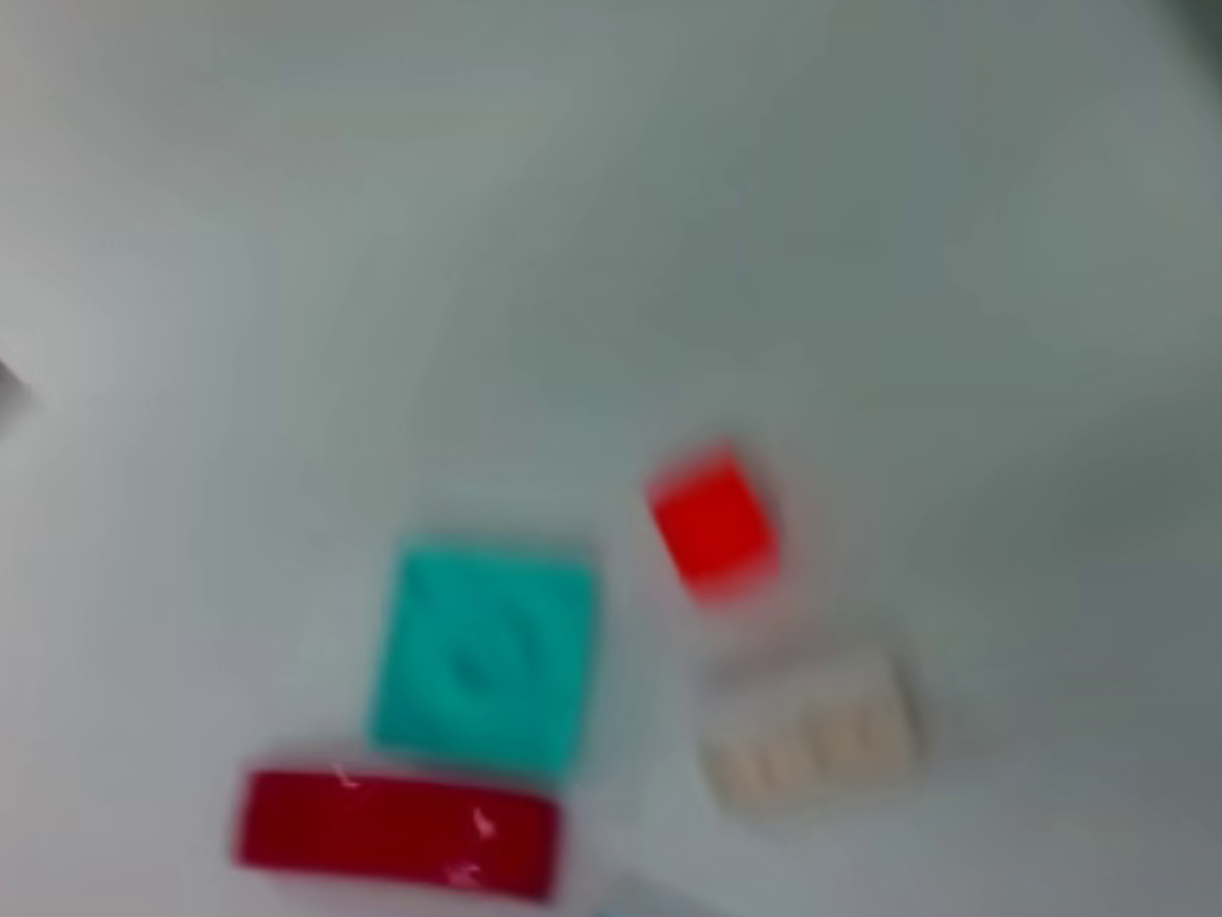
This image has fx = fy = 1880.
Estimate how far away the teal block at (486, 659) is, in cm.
28.9
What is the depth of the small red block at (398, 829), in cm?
29.6
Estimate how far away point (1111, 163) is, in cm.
31.3
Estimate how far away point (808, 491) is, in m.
0.30
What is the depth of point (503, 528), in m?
0.31
